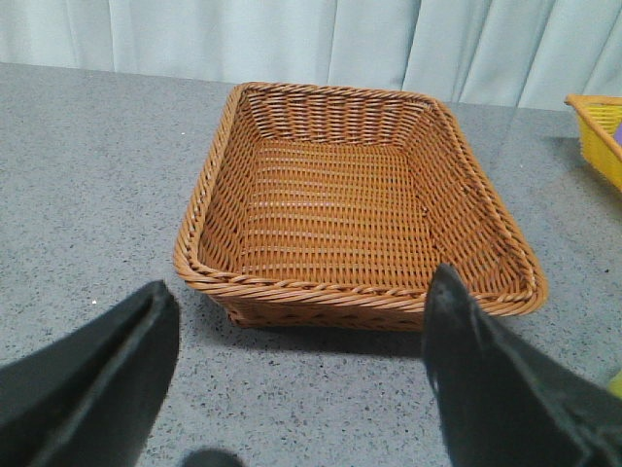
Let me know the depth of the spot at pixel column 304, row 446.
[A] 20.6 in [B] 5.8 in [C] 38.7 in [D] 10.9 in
D

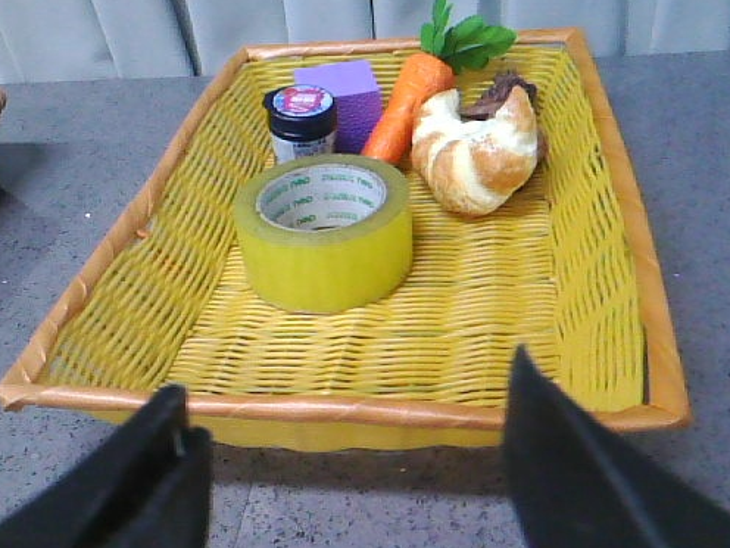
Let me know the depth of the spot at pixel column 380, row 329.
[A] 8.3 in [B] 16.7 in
B

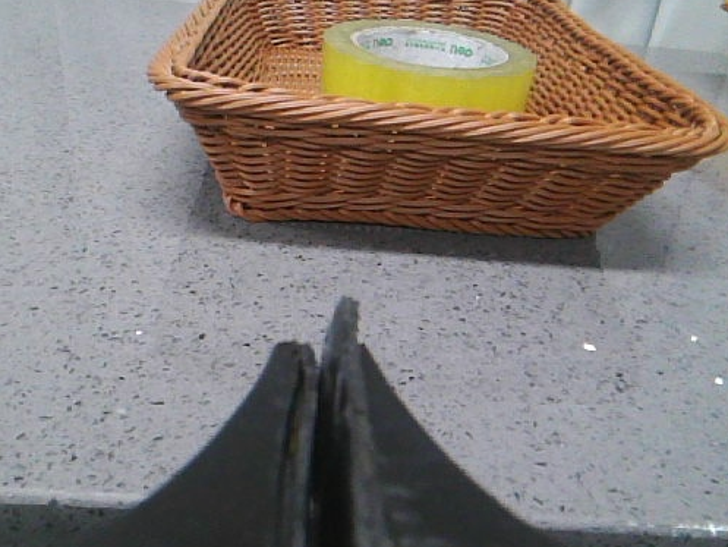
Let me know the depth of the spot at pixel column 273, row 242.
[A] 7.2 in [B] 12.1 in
B

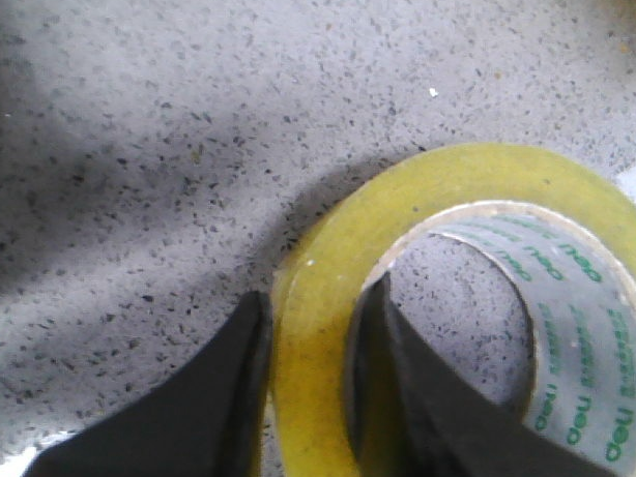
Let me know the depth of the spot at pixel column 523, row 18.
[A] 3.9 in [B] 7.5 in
B

